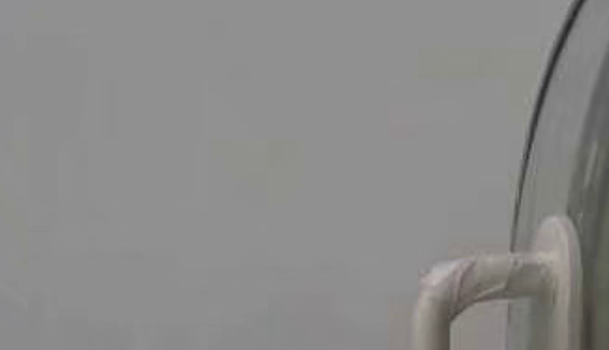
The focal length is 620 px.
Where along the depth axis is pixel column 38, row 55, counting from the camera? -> Roughly 19.2 in
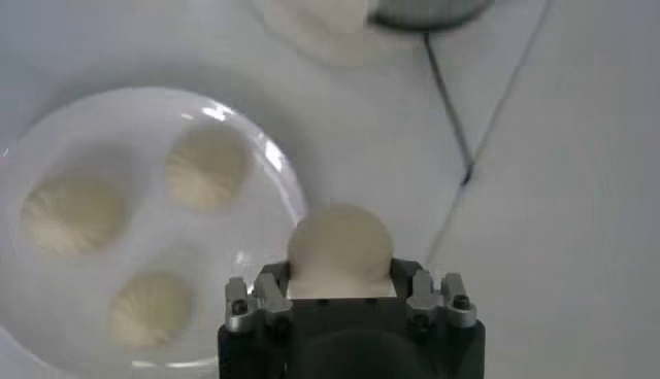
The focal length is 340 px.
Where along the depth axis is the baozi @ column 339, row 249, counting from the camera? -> Roughly 9.1 in
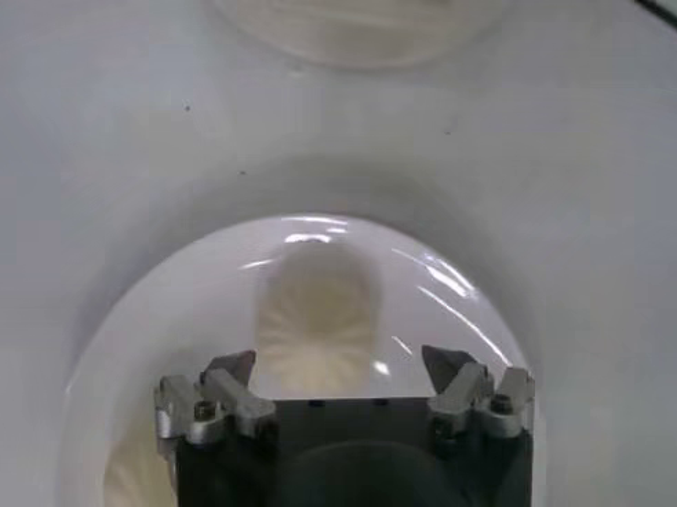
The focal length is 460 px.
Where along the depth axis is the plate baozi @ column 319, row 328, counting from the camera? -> Roughly 12.5 in
